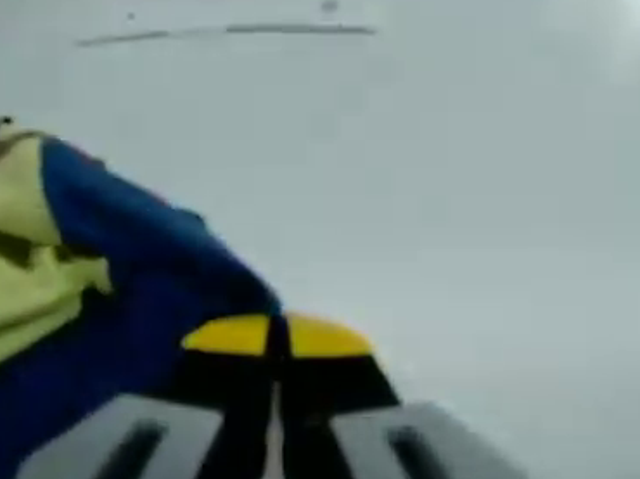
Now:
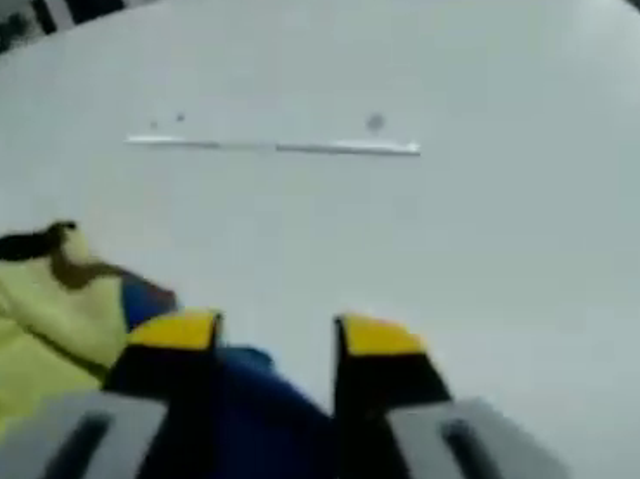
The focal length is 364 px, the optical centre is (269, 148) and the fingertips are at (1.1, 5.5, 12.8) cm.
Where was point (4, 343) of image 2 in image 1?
out of view
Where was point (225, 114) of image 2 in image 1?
[176, 9]
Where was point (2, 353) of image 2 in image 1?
out of view
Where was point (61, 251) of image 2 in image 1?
out of view
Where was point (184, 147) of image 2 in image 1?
[136, 41]
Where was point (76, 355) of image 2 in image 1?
out of view
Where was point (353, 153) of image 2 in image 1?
[306, 31]
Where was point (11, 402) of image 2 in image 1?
out of view
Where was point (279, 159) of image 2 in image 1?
[229, 42]
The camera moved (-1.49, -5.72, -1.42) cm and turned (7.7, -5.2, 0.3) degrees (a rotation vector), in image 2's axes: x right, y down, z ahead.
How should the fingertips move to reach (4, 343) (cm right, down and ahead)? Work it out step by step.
Same point in image 1: out of view, so can't triangulate
Depth by eye ≈ 19.4 cm
Right of the camera ≈ -20.4 cm
Down from the camera ≈ 15.0 cm
From the fingertips = (right, down, depth) − fingertips = (-20.4, 15.0, 19.4) − (1.1, 5.5, 12.8) = (-21.5, 9.5, 6.6) cm
Between the fingers? no
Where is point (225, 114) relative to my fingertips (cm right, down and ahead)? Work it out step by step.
Same point in image 1: (176, 9)
Lens distortion: too large to triangulate
Depth by eye ≈ 37.2 cm
Right of the camera = (x − centre x) × depth / focal length = (225 − 269) × 37.2 / 364 = -4.5 cm
Down from the camera = (y − centre y) × depth / focal length = (114 − 148) × 37.2 / 364 = -3.5 cm
From the fingertips = (right, down, depth) − fingertips = (-4.5, -3.5, 37.2) − (1.1, 5.5, 12.8) = (-5.6, -9.0, 24.4) cm
Between the fingers? no
